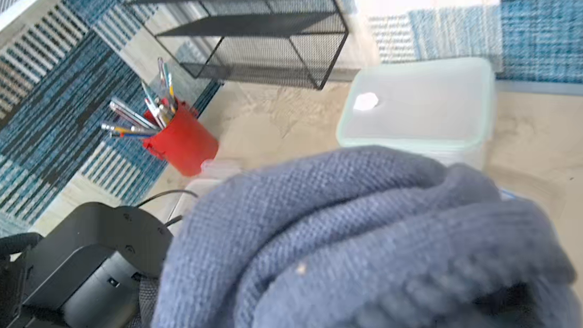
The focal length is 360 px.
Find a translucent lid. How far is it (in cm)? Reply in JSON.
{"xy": [429, 105], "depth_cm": 47.0}
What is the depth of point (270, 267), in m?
0.074
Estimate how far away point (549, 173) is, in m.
0.433
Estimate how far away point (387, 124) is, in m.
0.478
